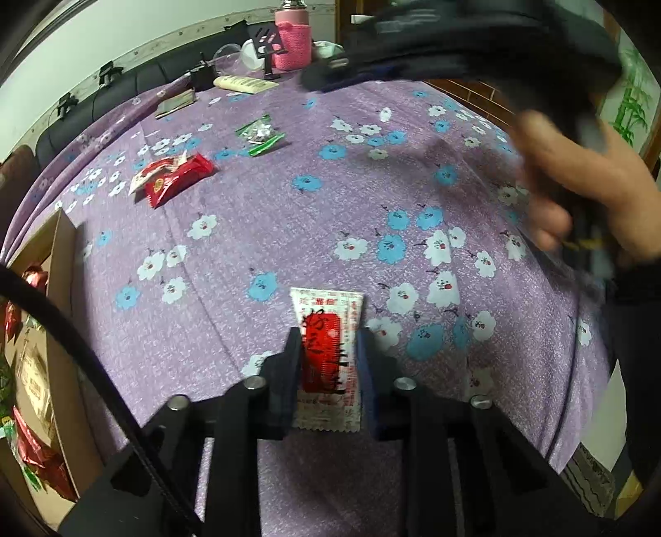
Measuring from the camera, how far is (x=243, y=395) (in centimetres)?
7.0

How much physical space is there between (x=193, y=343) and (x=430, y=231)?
0.541ft

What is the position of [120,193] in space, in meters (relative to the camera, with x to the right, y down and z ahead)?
(-0.234, -0.089, 0.205)

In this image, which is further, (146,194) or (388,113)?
(388,113)

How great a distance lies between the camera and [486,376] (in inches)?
4.30

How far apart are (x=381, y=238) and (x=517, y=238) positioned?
0.112 m

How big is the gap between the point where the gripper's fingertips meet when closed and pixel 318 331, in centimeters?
1.5

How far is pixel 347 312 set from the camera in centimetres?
12.4

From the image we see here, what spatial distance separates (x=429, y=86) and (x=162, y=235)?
0.435m

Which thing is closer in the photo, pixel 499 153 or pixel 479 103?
pixel 499 153

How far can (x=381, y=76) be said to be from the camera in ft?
0.382

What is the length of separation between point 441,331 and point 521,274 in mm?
81

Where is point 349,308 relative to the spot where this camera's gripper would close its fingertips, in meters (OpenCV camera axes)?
(0.011, -0.017, -0.005)

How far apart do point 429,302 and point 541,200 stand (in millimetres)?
90

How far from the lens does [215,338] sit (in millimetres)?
127

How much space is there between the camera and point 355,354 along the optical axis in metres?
0.111

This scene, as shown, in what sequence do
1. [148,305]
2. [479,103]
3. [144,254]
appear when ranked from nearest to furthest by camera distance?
[148,305], [144,254], [479,103]

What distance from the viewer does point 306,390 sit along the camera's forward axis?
0.347ft

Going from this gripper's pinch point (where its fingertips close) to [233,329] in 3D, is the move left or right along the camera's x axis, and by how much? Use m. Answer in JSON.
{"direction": "left", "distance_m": 0.052}

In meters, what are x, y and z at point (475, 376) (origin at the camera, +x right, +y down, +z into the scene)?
(0.078, 0.055, 0.110)

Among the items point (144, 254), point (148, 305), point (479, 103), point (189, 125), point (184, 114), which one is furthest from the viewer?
point (479, 103)

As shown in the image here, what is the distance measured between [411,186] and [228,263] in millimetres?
149

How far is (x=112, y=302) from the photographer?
137 mm

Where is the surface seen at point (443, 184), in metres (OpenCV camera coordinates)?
(0.097, -0.075, 0.190)

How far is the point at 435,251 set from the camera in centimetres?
15.2

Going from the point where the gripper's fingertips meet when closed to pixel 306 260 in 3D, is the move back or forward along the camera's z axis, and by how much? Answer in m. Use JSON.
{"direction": "forward", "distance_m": 0.023}

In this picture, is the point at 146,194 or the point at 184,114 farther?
the point at 184,114
